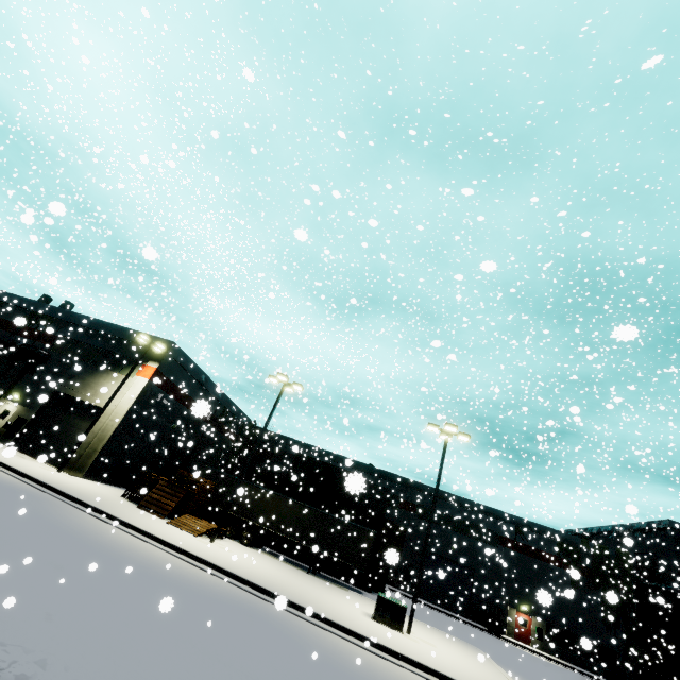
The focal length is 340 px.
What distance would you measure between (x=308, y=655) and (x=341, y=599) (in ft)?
31.0

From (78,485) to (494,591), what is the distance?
126ft

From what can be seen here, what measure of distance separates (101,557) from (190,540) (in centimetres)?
725

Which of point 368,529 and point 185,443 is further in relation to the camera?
point 185,443

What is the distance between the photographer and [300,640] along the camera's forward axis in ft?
32.9

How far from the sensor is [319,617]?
12.5 m

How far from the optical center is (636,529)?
40.5m

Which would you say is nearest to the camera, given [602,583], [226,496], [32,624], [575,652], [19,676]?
[19,676]

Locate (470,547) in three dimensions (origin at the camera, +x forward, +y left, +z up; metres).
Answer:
(36.84, -14.10, -22.51)

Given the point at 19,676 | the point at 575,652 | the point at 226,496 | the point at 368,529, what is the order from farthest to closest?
1. the point at 575,652
2. the point at 226,496
3. the point at 368,529
4. the point at 19,676

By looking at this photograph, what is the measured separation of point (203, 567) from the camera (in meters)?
13.4

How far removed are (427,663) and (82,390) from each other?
91.5 ft

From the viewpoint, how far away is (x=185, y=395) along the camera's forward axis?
101 feet

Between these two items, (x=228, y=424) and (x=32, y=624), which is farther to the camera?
(x=228, y=424)

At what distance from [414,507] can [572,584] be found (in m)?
16.5

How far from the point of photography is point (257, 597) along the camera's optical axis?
12641mm

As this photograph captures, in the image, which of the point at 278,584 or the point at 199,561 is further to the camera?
the point at 278,584

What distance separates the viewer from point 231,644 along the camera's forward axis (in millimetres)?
7922

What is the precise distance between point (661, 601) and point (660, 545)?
1655 inches

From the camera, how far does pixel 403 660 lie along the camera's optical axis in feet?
38.5

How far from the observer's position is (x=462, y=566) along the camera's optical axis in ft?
119

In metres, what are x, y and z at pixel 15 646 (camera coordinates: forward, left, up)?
(5.00, 4.77, -4.50)

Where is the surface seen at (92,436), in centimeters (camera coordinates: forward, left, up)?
(2403, 1746, -680)
